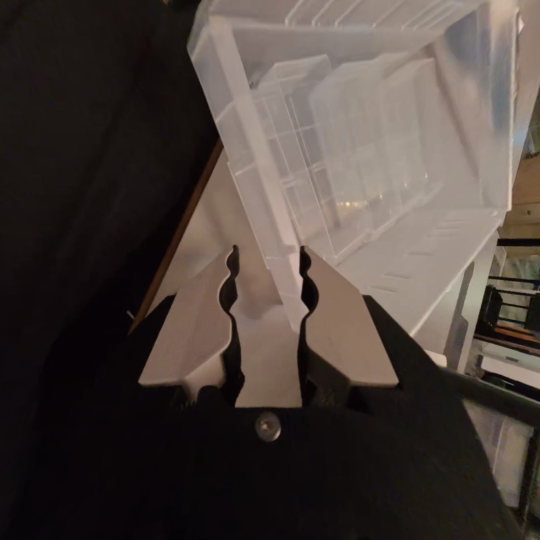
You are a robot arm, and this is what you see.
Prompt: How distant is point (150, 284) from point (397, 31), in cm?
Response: Straight line: 28.8cm.

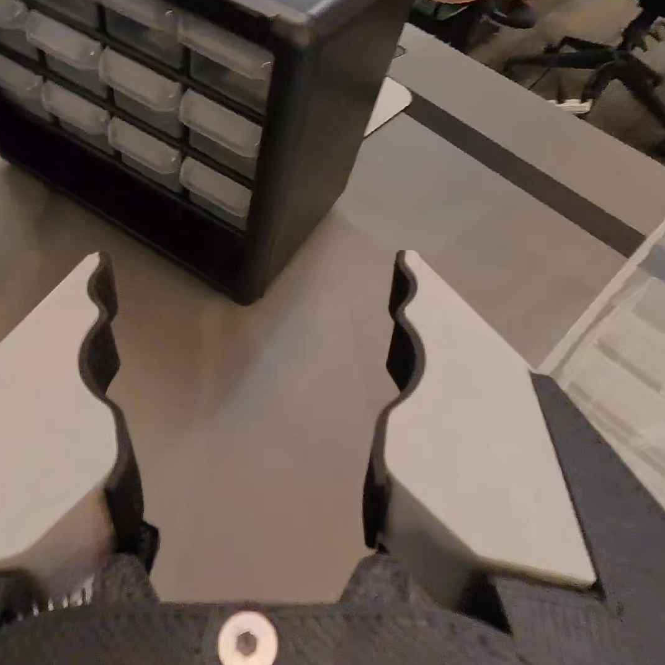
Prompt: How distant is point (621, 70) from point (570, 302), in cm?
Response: Straight line: 185.9cm.

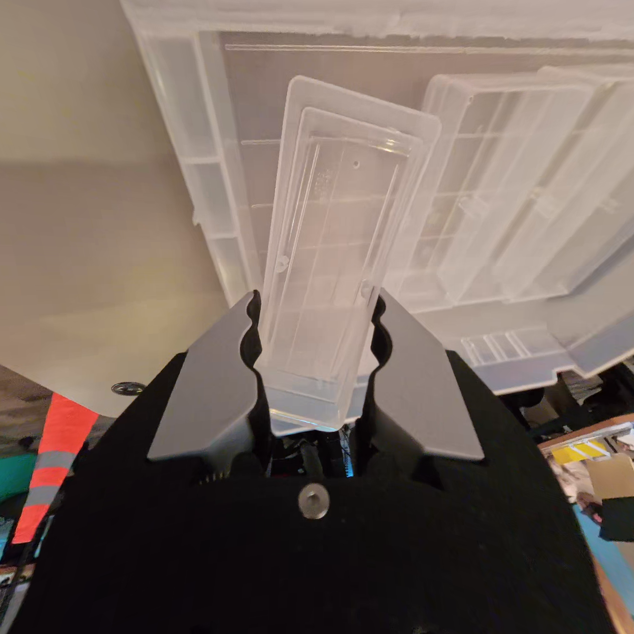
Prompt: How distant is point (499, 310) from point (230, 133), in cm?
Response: Straight line: 26.2cm.

